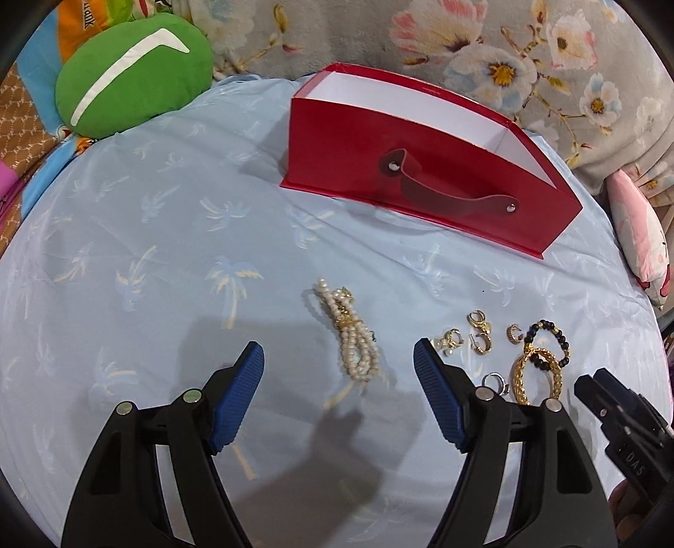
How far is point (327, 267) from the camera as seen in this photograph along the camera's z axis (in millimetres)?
193

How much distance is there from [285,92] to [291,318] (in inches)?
16.19

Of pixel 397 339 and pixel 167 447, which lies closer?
pixel 167 447

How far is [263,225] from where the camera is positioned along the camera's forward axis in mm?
208

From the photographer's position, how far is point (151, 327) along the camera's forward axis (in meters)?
0.141

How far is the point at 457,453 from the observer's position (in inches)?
4.89

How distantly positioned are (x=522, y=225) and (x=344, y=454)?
0.275 m

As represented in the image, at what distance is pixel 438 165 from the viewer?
200mm

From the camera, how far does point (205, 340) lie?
146 mm

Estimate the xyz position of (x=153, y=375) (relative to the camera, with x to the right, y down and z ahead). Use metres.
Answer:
(-0.116, 0.064, 0.124)

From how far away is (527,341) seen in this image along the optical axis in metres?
0.178

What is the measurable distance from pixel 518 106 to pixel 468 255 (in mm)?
538

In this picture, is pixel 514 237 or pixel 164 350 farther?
pixel 514 237

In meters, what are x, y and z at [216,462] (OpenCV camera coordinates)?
(-0.067, 0.105, 0.105)

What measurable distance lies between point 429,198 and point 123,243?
0.881 feet

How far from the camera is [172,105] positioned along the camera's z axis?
14.04 inches

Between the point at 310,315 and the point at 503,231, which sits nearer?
the point at 310,315
